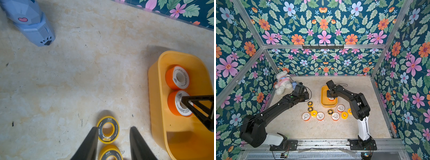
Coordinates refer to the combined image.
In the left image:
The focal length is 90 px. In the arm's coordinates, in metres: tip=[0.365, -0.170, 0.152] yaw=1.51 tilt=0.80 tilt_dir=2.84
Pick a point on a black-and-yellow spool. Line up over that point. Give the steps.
Black-and-yellow spool: pixel (107, 129)
Going straight down, the gripper lands at: (103, 120)
Gap right in the image ≈ 0.013 m
Gap up in the image ≈ -0.023 m
Image right, in the arm's axes = (cos(yaw), sin(yaw)) = (cos(1.51), sin(1.51)) = (0.061, 0.998)
Image up, in the arm's axes = (-sin(yaw), cos(yaw)) = (-0.998, 0.061)
Move = gap right × image right + gap up × image up = 0.013 × (0.061, 0.998) + (-0.023) × (-0.998, 0.061) = (0.024, 0.012) m
Goal = tip + move = (0.365, -0.170) + (0.024, 0.012) = (0.389, -0.158) m
Length of the move = √(0.024² + 0.012²) = 0.027 m
Already lined up (within 0.02 m)? 0.027 ≥ 0.02, so no
